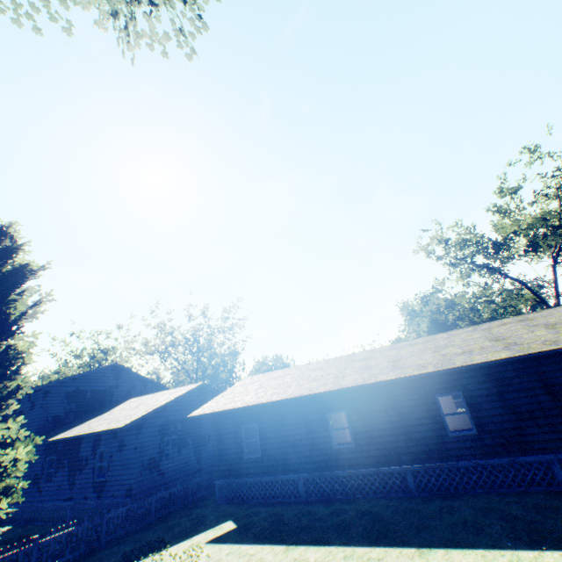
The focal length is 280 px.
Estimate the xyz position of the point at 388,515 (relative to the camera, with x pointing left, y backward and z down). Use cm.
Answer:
(-386, -1008, 842)

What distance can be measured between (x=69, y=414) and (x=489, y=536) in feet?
86.7

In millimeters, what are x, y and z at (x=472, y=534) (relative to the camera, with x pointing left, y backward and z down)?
(-5438, -7965, 7181)

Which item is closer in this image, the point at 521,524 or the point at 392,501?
the point at 521,524

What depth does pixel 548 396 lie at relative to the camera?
10.6m

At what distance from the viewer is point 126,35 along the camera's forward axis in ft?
38.4

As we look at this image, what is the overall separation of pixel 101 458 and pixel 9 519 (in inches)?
467

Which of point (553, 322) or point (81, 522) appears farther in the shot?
point (553, 322)

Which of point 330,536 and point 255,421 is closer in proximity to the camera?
point 330,536

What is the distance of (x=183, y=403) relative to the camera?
1931 cm

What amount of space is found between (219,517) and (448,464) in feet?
33.7

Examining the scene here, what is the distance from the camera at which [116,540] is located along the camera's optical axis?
1216cm

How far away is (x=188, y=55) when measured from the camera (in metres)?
15.8

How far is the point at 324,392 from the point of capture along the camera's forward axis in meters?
13.1

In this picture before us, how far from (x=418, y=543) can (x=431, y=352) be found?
796cm

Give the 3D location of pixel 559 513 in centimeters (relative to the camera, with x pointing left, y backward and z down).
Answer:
(-825, -831, 687)

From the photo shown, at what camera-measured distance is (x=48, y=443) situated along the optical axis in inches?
737

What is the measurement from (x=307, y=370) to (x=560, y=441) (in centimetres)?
1164

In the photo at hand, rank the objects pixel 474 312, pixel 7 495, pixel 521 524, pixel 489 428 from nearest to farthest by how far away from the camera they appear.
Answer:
pixel 521 524, pixel 489 428, pixel 7 495, pixel 474 312

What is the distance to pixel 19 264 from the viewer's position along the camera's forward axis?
14.6 meters

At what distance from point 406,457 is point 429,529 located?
3.40 m

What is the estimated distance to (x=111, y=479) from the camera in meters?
15.4

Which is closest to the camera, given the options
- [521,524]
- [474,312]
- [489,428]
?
[521,524]
